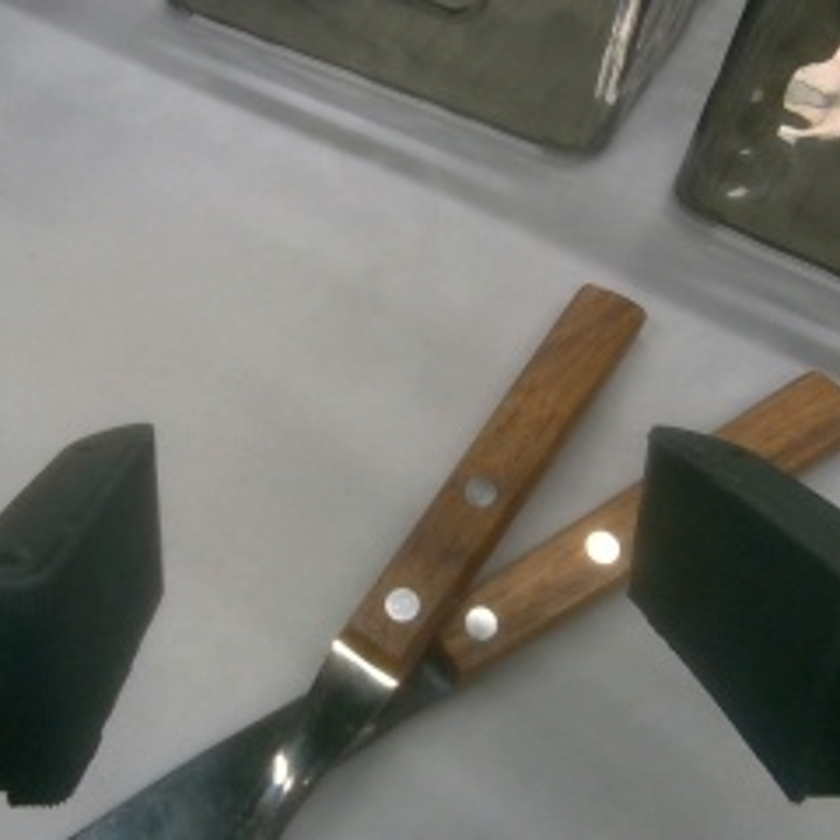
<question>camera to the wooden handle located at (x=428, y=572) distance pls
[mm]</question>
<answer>The wooden handle located at (x=428, y=572) sits about 135mm away.</answer>
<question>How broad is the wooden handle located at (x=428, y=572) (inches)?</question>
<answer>0.5in</answer>
